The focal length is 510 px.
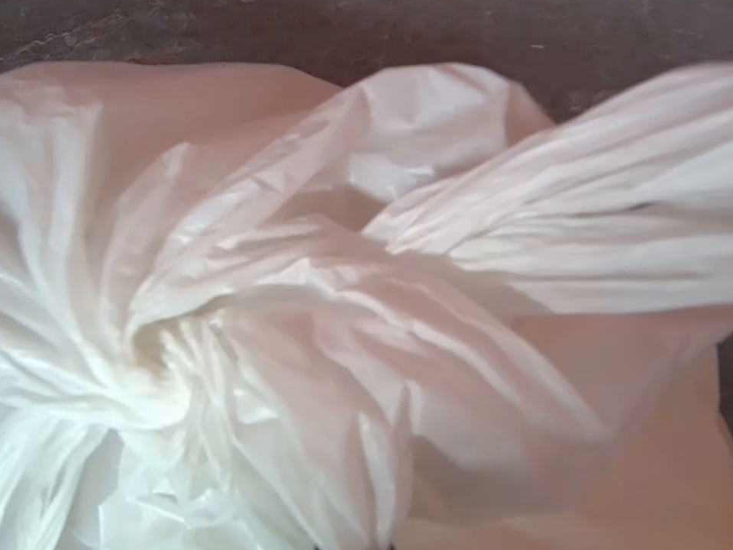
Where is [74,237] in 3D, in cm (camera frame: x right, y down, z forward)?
(-5.3, -0.7, 9.1)

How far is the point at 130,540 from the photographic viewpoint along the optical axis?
130 millimetres

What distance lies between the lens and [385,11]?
281 mm

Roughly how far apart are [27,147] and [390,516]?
3.53 inches

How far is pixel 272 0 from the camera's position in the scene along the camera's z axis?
296 mm

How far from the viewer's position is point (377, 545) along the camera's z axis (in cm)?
8.1

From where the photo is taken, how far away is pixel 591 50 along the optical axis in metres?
0.255

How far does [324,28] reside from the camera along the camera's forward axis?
28.6 cm

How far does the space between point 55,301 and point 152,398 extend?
0.95 inches

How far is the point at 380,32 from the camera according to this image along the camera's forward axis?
0.916 feet

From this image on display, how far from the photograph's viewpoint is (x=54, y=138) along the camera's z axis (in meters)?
0.093

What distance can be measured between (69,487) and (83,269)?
0.222 ft

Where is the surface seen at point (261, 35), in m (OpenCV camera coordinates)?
(-0.062, -0.133, 0.294)

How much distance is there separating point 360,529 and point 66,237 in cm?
6.9

